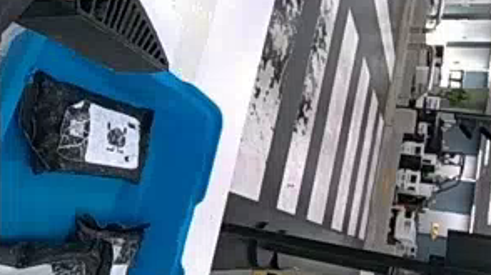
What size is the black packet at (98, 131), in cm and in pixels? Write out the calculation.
Real size ≈ 12.6 cm
Edges: (21, 119), (150, 139)
Apparent size = √((150 − 21)² + (139 − 119)²) = 131 px
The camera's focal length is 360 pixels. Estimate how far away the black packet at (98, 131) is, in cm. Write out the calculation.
Distance = focal length × real size / apparent size = 360 × 12.6 / 131 = 34.6 cm
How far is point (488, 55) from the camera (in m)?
9.29
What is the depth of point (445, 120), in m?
9.38
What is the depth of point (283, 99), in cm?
254.7
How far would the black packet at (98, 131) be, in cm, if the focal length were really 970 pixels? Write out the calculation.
Distance = focal length × real size / apparent size = 970 × 12.6 / 131 = 93.3 cm
